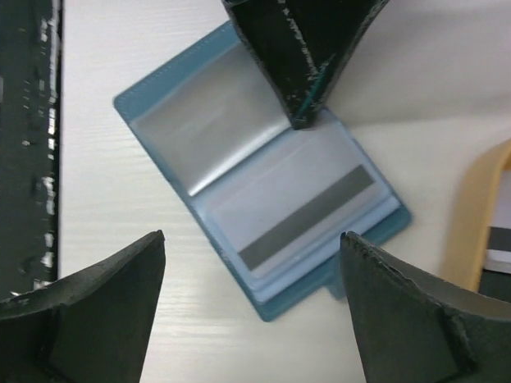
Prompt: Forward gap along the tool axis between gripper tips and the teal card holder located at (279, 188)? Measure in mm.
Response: 49 millimeters or so.

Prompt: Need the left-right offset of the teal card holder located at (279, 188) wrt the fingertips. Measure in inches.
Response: Close to 0.6 inches to the right.

